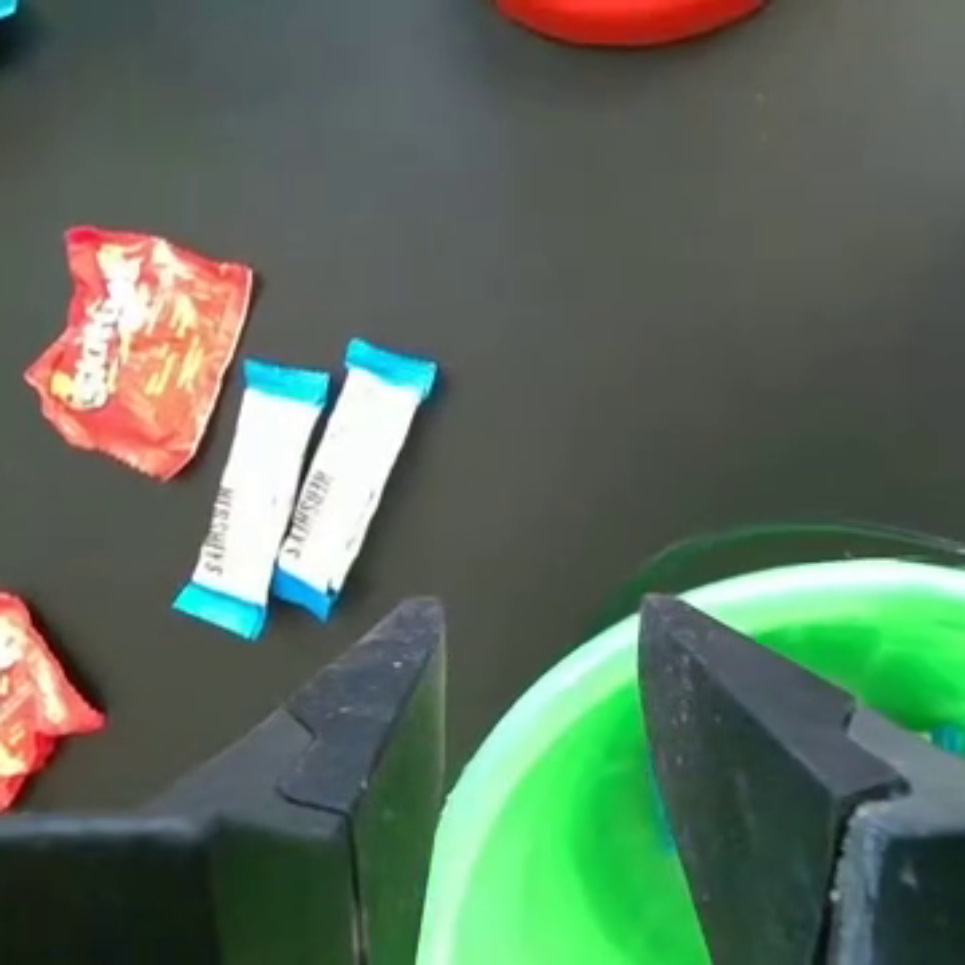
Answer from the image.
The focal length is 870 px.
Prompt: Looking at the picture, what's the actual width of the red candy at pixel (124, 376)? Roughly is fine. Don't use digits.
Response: sixty-one millimetres

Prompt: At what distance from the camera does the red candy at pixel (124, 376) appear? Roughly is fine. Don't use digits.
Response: three hundred eighteen millimetres

